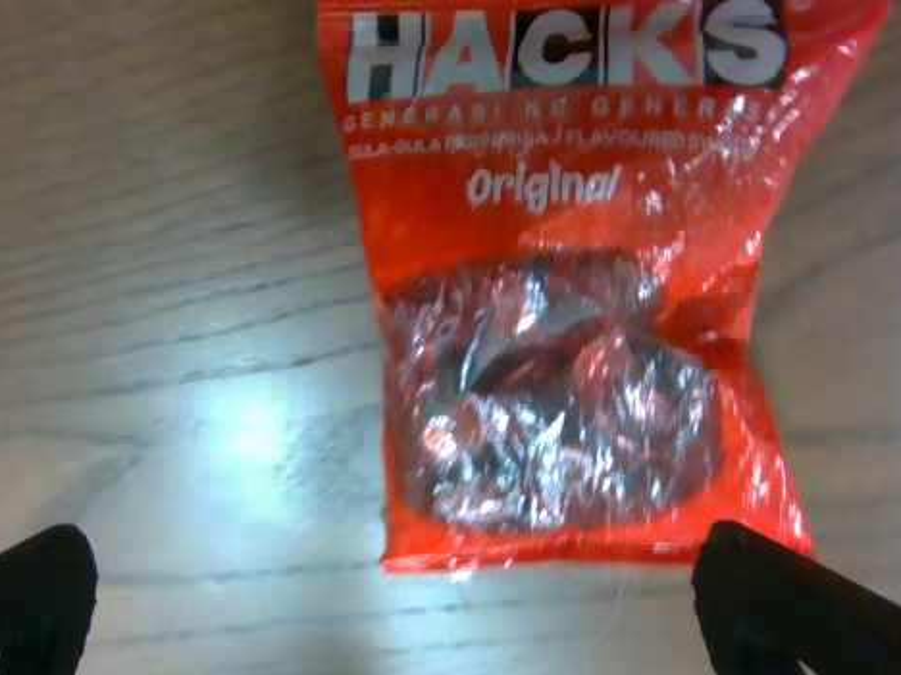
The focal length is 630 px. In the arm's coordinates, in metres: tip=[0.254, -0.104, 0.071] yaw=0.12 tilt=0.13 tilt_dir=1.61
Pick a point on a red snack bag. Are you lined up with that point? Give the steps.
Red snack bag: pixel (576, 133)
Spot straight below the gripper: (387, 413)
Error right in the image: about 0.037 m
Error up in the image: about 0.064 m
Image right, in the arm's axes = (cos(yaw), sin(yaw)) = (cos(0.12), sin(0.12)) = (0.993, 0.120)
Image up, in the arm's axes = (-sin(yaw), cos(yaw)) = (-0.120, 0.993)
Move = error right * image right + error up * image up = 0.037 * (0.993, 0.120) + 0.064 * (-0.120, 0.993) = (0.029, 0.068) m
New position = tip + move = (0.254, -0.104) + (0.029, 0.068) = (0.283, -0.036) m
Distance to move = sqrt(0.029^2 + 0.068^2) = 0.074 m
Lined up (within 0.02 m)? 0.074 >= 0.02, so no
